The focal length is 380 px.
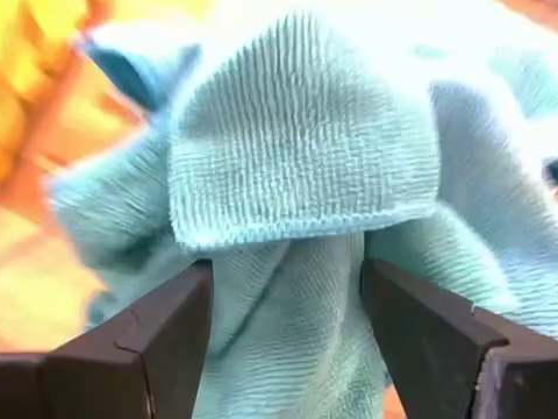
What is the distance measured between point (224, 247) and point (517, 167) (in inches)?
3.13

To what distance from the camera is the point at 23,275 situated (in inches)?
9.68

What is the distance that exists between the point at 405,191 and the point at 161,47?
0.267 feet

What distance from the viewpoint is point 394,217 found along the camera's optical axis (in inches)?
3.66

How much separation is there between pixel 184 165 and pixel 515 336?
3.12 inches

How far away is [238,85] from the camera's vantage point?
0.295ft

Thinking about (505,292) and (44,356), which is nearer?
(44,356)

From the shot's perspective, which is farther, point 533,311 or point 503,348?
point 533,311

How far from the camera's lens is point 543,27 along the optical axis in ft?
0.814

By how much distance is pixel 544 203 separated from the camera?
100 mm

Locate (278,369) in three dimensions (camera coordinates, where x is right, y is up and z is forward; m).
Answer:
(0.000, -0.045, 0.107)

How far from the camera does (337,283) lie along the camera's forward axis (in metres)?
0.104

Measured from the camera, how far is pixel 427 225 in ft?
0.329

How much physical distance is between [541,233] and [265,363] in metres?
0.081

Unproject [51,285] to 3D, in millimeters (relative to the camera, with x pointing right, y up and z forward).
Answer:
(-153, -51, 244)

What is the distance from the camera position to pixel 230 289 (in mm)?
106

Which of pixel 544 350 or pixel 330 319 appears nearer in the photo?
pixel 544 350
